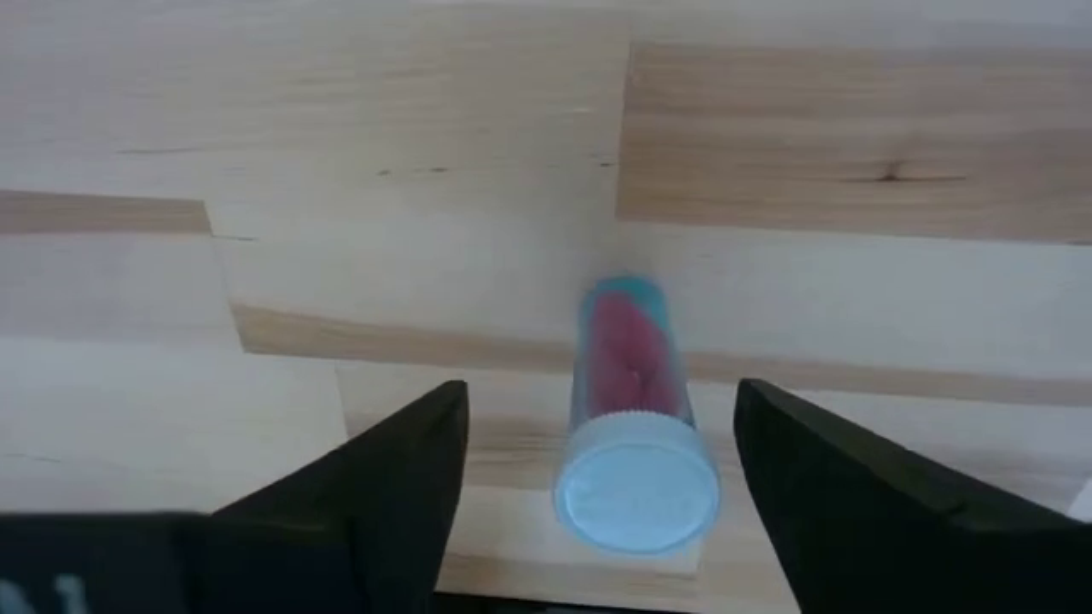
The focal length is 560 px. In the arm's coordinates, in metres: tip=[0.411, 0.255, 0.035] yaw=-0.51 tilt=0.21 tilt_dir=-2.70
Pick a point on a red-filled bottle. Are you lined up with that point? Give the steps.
Red-filled bottle: pixel (632, 425)
Spot straight below the gripper: (604, 403)
Error right in the picture ≈ 0.005 m
Error up in the picture ≈ 0.014 m (as if seen from straight overhead; perspective puts the point's pixel below the landing spot)
Picture right, in the arm's axes = (cos(yaw), sin(yaw)) = (cos(-0.51), sin(-0.51)) = (0.873, -0.488)
Picture up, in the arm's axes = (-sin(yaw), cos(yaw)) = (0.488, 0.873)
Move = error right * picture right + error up * picture up = 0.005 * (0.873, -0.488) + 0.014 * (0.488, 0.873) = (0.011, 0.010) m
Target = tip + move = (0.411, 0.255) + (0.011, 0.010) = (0.422, 0.265) m
Length of the move = sqrt(0.011^2 + 0.010^2) = 0.015 m
Lined up (within 0.02 m)? 0.015 < 0.02, so yes
